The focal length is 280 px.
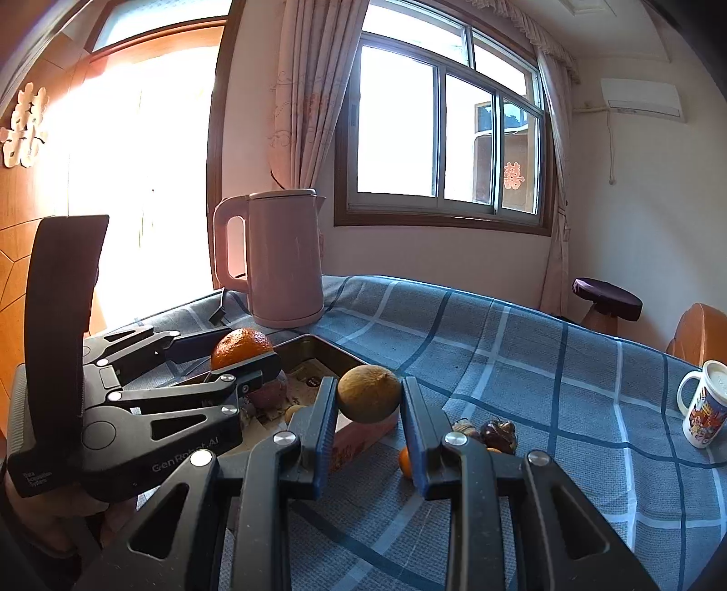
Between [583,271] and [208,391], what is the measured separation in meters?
2.697

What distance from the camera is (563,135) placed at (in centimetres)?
144.1

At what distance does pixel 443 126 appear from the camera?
1.272 metres

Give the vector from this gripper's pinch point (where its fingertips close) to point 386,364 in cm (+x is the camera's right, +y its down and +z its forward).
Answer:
(2.6, 3.2, 23.8)

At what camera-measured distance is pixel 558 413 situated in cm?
26.3

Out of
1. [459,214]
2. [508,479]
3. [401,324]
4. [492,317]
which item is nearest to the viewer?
[508,479]

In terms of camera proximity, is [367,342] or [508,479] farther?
[367,342]

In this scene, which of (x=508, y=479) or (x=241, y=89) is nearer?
(x=508, y=479)

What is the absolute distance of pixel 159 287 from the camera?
1.002 m

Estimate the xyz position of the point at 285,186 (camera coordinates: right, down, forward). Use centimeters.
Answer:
(-31.7, -49.6, 98.1)

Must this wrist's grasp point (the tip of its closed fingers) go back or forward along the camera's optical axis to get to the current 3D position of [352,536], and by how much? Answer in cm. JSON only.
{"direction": "forward", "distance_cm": 2.3}

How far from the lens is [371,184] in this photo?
1.286 metres

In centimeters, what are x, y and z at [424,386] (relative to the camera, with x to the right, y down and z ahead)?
(7.0, 8.9, 32.4)

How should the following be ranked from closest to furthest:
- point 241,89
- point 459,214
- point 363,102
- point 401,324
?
point 401,324, point 241,89, point 363,102, point 459,214

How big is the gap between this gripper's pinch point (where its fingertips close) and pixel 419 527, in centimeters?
13.1

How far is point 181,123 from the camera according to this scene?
780mm

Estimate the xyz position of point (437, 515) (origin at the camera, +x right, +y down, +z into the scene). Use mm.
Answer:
(55, 156, 169)

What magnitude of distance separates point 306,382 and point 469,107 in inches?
73.34

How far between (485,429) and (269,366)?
0.191 m

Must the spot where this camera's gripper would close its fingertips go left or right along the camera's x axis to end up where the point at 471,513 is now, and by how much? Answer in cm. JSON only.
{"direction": "right", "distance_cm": 2.2}

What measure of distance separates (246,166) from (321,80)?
1.527 feet

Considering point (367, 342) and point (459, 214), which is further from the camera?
point (459, 214)

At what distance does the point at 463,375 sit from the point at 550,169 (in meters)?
2.271

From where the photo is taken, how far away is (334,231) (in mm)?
1196

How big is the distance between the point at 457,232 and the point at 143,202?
1.610 meters

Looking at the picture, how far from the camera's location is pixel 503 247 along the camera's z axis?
5.566ft

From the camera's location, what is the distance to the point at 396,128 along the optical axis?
122.0 centimetres
